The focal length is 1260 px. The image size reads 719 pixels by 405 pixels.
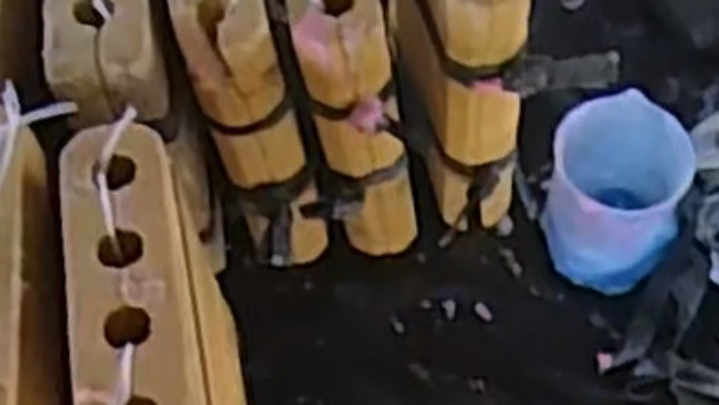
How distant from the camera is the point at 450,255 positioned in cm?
73.3

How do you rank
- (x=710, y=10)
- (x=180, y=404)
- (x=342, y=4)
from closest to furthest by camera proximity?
(x=180, y=404) → (x=342, y=4) → (x=710, y=10)

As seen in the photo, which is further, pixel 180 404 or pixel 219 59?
pixel 219 59

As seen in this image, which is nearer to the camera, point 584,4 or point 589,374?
point 589,374

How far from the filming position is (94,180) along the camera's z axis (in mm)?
537

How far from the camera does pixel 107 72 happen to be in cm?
58.2

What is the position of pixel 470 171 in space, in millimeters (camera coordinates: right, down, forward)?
(61, -17, 687)

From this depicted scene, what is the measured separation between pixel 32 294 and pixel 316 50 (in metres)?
0.17

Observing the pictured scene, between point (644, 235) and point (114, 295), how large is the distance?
0.29m

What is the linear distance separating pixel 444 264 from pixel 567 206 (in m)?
0.10

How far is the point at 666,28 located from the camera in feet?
2.63

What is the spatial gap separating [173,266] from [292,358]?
0.20 m

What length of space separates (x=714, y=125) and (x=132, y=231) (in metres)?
0.39

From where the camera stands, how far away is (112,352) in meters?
0.50

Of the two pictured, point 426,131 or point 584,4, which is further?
point 584,4

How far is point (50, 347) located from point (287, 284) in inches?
8.77

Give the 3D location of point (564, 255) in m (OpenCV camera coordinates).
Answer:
(0.117, 0.031, 0.719)

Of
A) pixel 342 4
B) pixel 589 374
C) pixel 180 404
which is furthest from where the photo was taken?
pixel 589 374

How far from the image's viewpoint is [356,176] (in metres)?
0.68

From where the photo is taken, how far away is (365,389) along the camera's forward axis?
701 millimetres

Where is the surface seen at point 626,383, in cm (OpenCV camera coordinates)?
(14.6, 10.0, 68.6)

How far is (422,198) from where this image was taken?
2.455 feet

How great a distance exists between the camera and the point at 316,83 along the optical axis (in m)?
0.61
